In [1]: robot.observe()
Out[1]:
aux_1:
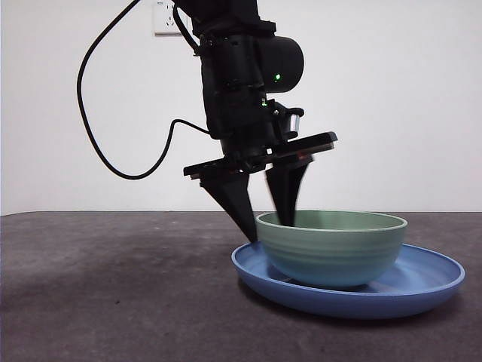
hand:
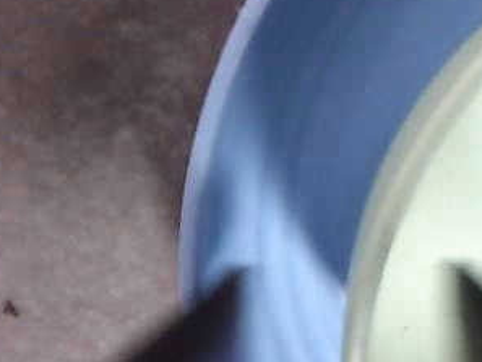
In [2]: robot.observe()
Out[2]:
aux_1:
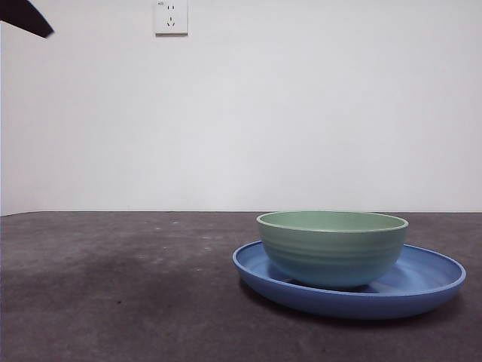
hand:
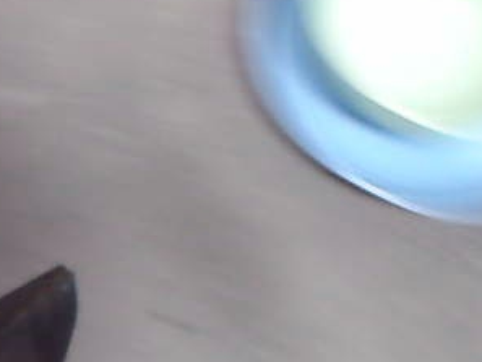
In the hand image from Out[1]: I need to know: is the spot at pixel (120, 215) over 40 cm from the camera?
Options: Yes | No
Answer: No
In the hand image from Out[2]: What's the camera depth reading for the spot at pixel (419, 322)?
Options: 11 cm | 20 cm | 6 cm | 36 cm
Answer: 36 cm
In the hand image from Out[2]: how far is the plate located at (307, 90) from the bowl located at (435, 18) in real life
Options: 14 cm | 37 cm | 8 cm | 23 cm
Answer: 8 cm
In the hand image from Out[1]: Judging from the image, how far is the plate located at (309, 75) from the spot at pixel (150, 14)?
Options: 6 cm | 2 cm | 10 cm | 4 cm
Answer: 4 cm
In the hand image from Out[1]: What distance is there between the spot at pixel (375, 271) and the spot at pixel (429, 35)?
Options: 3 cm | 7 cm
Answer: 7 cm
